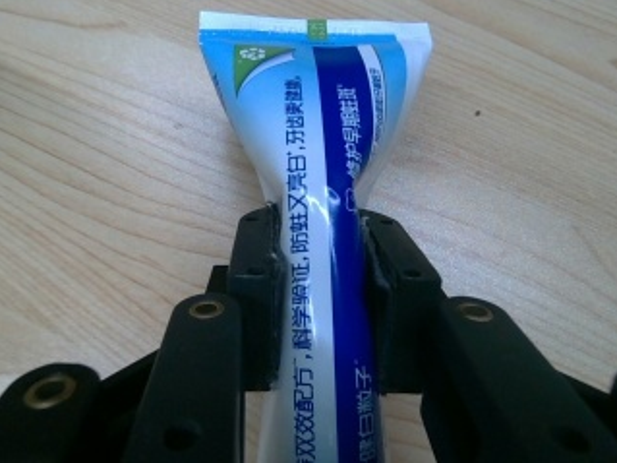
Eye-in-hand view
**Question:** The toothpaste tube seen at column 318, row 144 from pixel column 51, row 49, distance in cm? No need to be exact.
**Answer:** 11 centimetres

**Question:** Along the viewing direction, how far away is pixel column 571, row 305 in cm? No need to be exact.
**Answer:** 13 centimetres

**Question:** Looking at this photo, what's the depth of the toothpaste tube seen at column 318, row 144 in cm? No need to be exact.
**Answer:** 8 centimetres

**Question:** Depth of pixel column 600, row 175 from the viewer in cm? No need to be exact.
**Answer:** 14 centimetres

